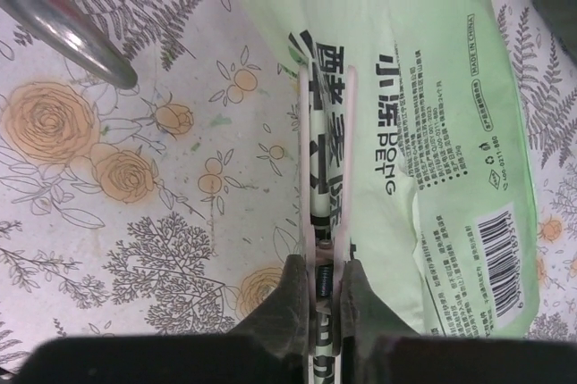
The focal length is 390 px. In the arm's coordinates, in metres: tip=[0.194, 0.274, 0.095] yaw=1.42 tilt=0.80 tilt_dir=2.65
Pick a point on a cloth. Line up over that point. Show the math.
Cloth: pixel (119, 243)
Going straight down, the gripper lands at: (281, 230)
Error right in the image ≈ -0.088 m
Error up in the image ≈ -0.002 m
Image right, in the arm's axes = (cos(yaw), sin(yaw)) = (cos(1.42), sin(1.42)) = (0.150, 0.989)
Image up, in the arm's axes = (-sin(yaw), cos(yaw)) = (-0.989, 0.150)
Move = error right × image right + error up × image up = -0.088 × (0.150, 0.989) + (-0.002) × (-0.989, 0.150) = (-0.011, -0.087) m
Target = tip + move = (0.194, 0.274) + (-0.011, -0.087) = (0.183, 0.187) m
Length of the move = √((-0.011)² + (-0.087)²) = 0.088 m
Lined up already (within 0.02 m)? 0.088 ≥ 0.02, so no
